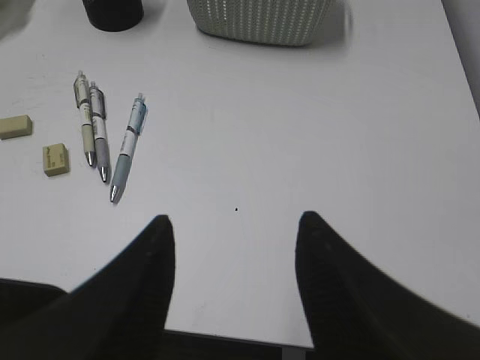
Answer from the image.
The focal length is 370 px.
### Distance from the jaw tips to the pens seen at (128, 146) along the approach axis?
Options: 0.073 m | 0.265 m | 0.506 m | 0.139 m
0.265 m

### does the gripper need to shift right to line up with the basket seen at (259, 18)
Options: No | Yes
Yes

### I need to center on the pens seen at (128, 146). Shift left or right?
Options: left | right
left

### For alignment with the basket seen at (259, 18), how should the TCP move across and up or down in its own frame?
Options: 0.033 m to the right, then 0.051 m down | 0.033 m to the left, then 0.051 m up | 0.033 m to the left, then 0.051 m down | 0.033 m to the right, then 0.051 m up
0.033 m to the right, then 0.051 m up

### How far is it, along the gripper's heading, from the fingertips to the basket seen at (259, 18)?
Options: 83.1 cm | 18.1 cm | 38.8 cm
38.8 cm

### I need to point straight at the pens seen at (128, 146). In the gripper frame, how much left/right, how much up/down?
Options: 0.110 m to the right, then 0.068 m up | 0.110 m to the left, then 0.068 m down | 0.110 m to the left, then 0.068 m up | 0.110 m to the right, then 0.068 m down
0.110 m to the left, then 0.068 m down

